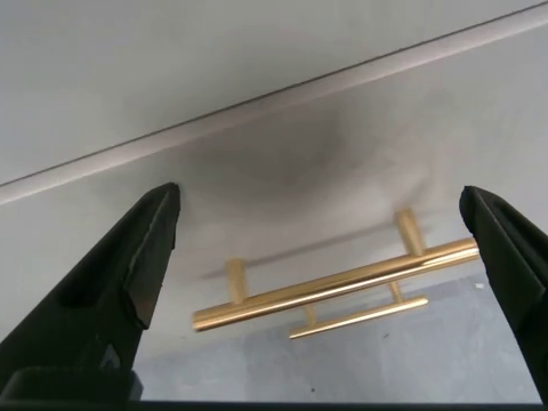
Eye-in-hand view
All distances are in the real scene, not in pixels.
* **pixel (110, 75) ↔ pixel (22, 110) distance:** 2.8 cm.
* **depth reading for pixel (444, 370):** 55.1 cm.
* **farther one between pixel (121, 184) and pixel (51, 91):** Pixel (121, 184).
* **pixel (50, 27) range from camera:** 8.6 cm.
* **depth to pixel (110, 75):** 10.2 cm.
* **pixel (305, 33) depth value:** 10.3 cm.
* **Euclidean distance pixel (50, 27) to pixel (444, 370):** 63.2 cm.
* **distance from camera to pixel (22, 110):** 10.7 cm.
